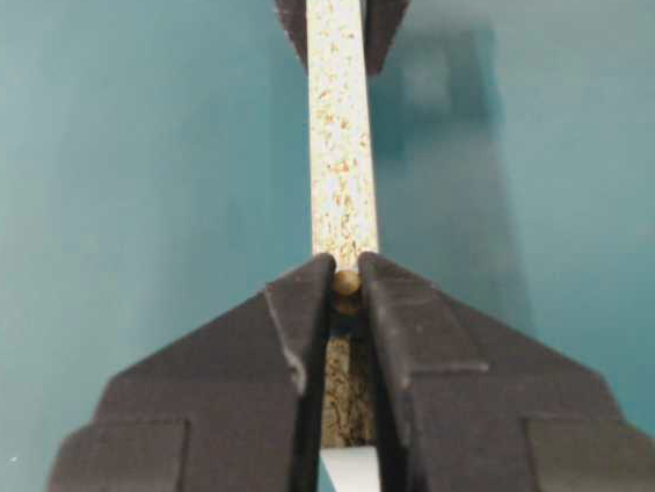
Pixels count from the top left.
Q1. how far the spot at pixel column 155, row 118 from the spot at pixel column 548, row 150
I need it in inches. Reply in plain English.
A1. Measured point to point, the spot at pixel column 155, row 118 and the spot at pixel column 548, row 150 are 4.6 inches apart.

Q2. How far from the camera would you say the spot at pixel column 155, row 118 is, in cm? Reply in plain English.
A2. The spot at pixel column 155, row 118 has a depth from the camera of 23.3 centimetres.

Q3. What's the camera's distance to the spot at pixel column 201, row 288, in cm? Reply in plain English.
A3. The spot at pixel column 201, row 288 is at a depth of 20.8 centimetres.

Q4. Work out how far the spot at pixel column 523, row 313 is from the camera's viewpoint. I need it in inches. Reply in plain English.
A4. In camera coordinates, the spot at pixel column 523, row 313 has a depth of 7.5 inches.

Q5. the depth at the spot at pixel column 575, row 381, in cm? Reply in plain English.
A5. From the viewpoint of this photo, the spot at pixel column 575, row 381 is 8.7 centimetres away.

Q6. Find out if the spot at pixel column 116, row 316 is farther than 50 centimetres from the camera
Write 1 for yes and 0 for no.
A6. 0

